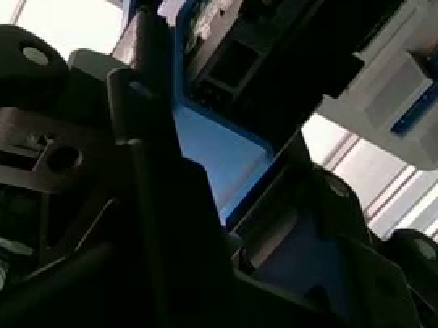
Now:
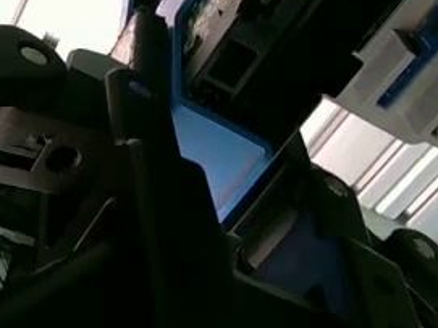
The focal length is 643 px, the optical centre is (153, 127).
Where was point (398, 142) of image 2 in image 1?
[413, 168]
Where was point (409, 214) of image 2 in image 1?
hidden
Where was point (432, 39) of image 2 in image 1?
out of view
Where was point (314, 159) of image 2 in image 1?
hidden
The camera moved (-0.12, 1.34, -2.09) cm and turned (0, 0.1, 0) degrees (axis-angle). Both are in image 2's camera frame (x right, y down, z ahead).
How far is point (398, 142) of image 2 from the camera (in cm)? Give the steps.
Same point in image 1: (413, 168)
Lens distortion: small
Without the rotation = (413, 168) rotated by (0, -0.1, 0) degrees = (412, 168)
Parallax in y = 168 - 142 = 26 px
Pixels from centre = 168 - 127 = 41 px
Depth = (focal length * move down - pixels from centre * move ahead) / parallax = (643 * 1.34 - 41 * (-2.09)) / 26 = (861.62 - (-85.69)) / 26 = 947.31 / 26 = 36.4 cm
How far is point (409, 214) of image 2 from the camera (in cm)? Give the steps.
Same point in image 1: hidden, so can't triangulate
Depth by eye: about 39.0 cm
